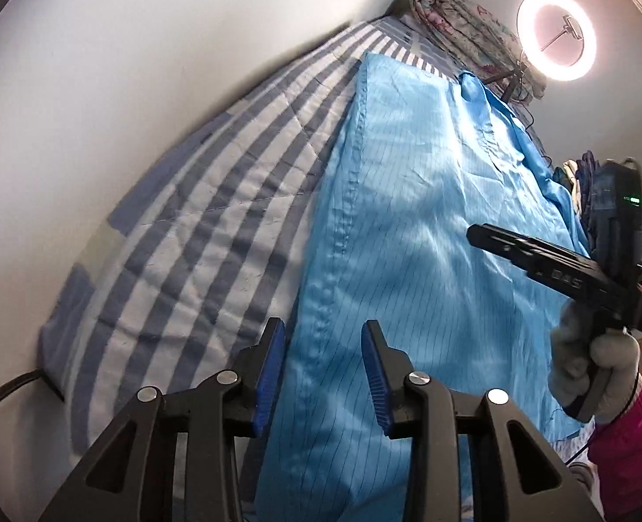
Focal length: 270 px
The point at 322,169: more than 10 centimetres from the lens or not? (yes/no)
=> Yes.
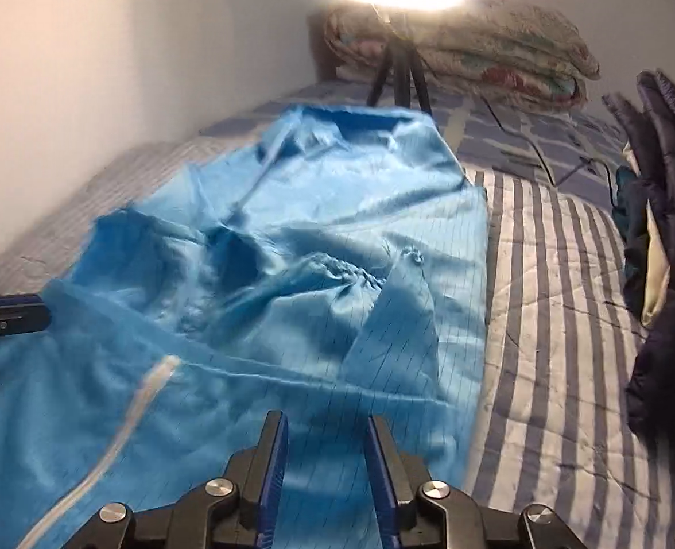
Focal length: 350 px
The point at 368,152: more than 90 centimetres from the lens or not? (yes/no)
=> No.
